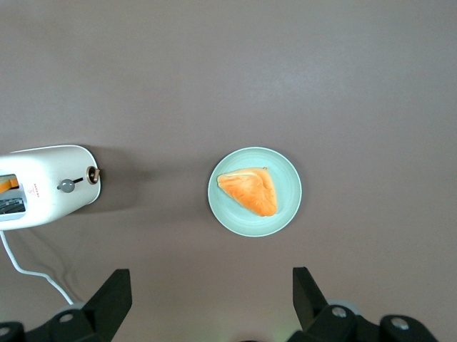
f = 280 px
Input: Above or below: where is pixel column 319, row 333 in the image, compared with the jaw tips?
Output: Pixel column 319, row 333 appears below the jaw tips in the image.
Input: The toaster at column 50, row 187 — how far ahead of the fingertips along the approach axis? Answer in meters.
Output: Close to 0.308 meters.
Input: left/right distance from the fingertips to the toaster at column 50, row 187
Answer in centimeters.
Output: 30.0 centimeters left.
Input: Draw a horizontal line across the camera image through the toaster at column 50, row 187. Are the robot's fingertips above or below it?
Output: The robot's fingertips appear below the toaster at column 50, row 187 in the camera image.
